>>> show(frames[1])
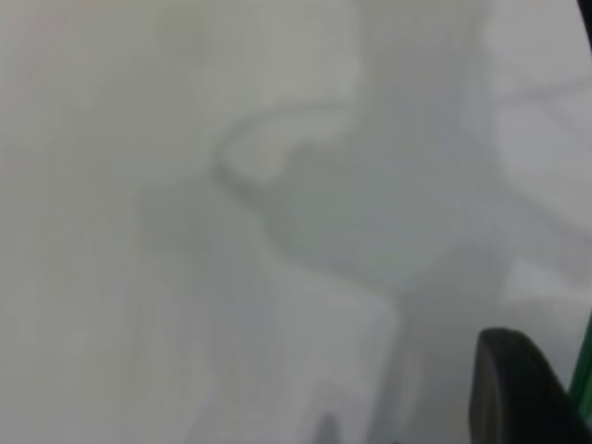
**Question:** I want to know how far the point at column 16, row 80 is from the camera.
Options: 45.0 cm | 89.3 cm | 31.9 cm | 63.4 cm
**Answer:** 31.9 cm

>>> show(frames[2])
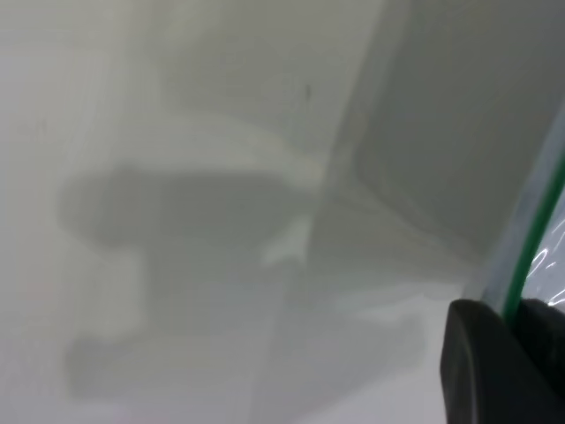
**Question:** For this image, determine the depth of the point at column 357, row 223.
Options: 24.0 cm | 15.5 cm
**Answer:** 24.0 cm

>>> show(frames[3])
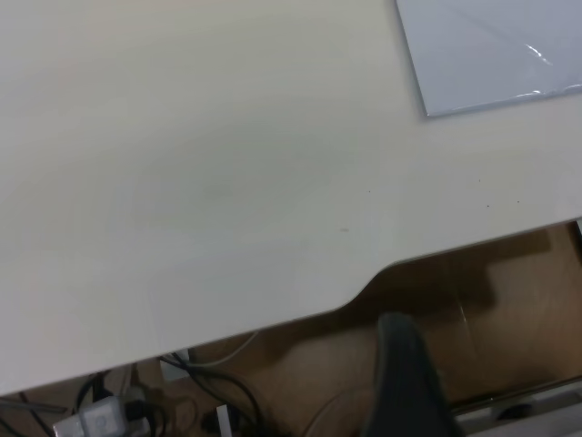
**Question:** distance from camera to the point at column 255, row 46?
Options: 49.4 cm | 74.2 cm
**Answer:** 49.4 cm

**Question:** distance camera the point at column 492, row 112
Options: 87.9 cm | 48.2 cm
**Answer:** 48.2 cm

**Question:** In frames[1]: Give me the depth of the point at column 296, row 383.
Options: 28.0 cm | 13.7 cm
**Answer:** 28.0 cm

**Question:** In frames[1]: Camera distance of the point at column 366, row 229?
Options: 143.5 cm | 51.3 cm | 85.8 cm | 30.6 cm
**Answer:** 30.6 cm

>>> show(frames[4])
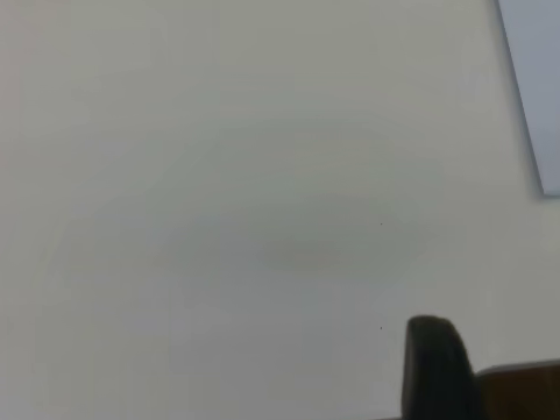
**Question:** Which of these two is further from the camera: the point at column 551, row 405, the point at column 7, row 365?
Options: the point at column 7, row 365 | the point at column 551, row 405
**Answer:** the point at column 551, row 405

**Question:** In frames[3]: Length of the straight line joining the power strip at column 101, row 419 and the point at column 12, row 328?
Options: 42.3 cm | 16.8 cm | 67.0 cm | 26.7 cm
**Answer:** 67.0 cm

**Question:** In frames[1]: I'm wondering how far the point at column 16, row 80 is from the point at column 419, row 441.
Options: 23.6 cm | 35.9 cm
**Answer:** 23.6 cm

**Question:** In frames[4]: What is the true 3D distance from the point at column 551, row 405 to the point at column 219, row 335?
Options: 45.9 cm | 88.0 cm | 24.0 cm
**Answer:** 88.0 cm

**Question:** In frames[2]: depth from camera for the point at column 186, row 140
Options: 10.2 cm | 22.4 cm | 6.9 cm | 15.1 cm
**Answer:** 22.4 cm

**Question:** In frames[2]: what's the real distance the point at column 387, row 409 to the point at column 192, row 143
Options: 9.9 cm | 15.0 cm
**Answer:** 15.0 cm

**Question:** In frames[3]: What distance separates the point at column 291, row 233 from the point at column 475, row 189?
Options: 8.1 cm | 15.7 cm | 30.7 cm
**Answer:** 15.7 cm

